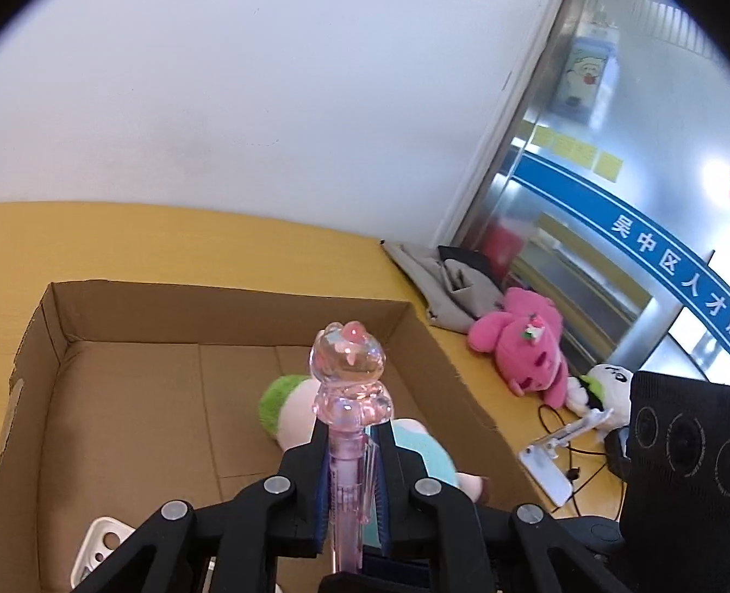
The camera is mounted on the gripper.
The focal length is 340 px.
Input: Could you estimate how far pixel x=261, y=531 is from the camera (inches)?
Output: 2.1
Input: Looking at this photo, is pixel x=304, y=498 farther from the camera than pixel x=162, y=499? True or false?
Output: false
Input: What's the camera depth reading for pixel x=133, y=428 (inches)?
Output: 9.0
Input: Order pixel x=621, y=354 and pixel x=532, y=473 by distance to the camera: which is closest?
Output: pixel x=532, y=473
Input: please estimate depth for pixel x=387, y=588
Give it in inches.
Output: 2.7
